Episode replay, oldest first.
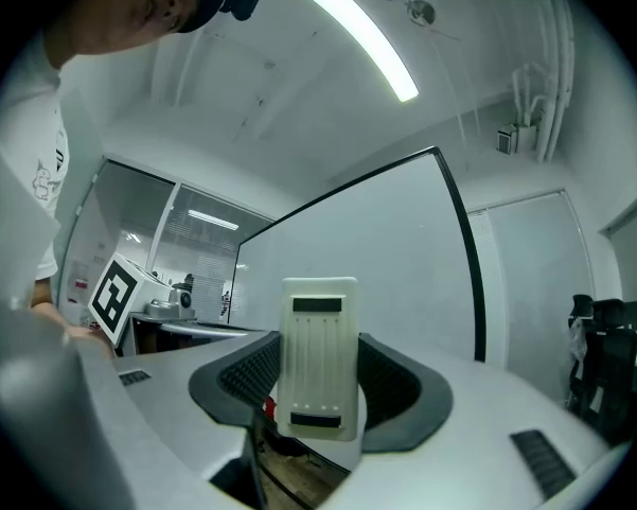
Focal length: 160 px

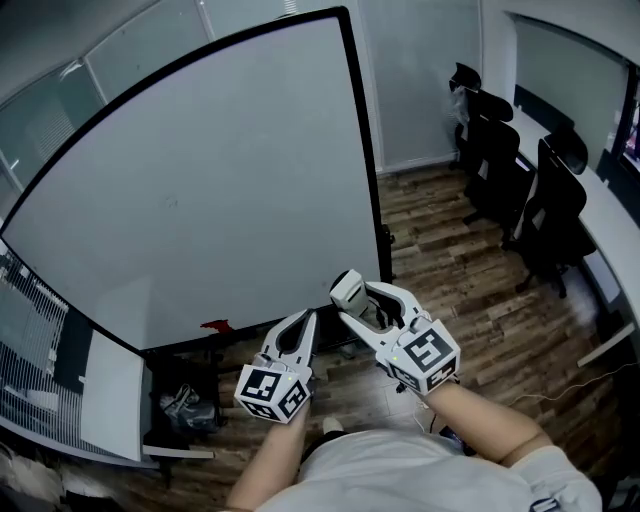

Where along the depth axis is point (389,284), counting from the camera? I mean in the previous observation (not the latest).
34.4 centimetres
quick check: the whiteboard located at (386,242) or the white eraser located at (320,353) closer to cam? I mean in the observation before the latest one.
The white eraser
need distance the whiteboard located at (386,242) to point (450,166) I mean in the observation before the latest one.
237.5 centimetres
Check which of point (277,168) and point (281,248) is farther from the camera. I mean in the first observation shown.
Point (277,168)
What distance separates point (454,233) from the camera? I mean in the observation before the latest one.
26.9 centimetres
